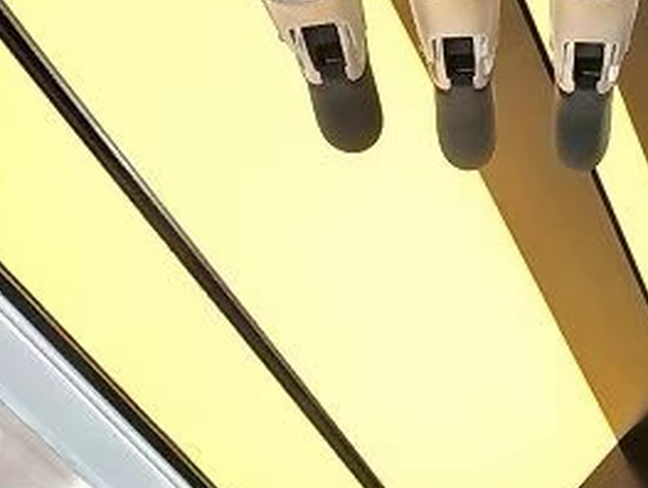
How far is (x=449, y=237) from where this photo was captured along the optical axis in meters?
0.707

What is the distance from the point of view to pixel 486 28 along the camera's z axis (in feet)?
0.531

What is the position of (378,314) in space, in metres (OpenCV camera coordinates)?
(0.047, 0.062, 0.679)

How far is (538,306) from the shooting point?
2.482 ft

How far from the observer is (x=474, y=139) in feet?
0.608

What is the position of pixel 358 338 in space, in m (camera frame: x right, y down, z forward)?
(0.029, 0.082, 0.672)

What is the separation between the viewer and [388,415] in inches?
27.17

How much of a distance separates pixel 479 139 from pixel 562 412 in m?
0.659

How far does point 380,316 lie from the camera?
68.1cm

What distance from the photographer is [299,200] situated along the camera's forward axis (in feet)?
2.109

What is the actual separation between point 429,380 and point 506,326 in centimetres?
9.9

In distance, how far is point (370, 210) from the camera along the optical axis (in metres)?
0.673

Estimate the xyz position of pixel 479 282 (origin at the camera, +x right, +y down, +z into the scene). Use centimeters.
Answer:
(14.6, 3.5, 72.3)

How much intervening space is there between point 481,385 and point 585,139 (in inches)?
22.87

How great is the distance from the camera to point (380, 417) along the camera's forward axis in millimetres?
686
